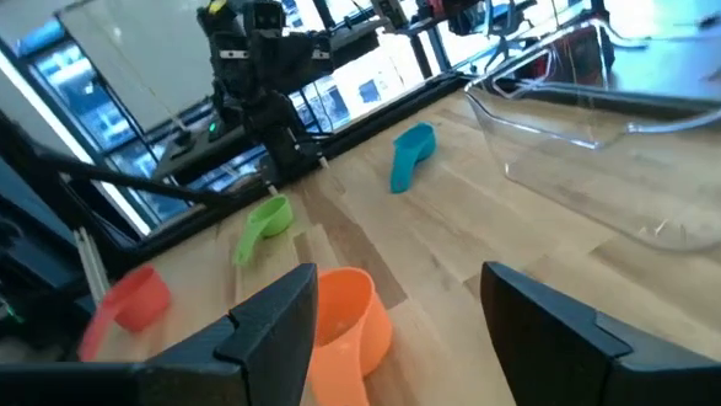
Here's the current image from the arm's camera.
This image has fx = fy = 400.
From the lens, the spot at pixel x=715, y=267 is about 25.2 cm away.
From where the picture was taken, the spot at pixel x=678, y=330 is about 23.0 cm away.
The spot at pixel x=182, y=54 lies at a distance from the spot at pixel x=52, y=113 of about 108.2 cm.
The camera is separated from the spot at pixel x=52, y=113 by 295.2 cm.
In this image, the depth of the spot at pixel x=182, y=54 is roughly 287.9 cm.
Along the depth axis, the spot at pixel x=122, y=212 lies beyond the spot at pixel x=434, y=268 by 299.5 cm.
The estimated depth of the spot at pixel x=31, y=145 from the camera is 62.3 cm.
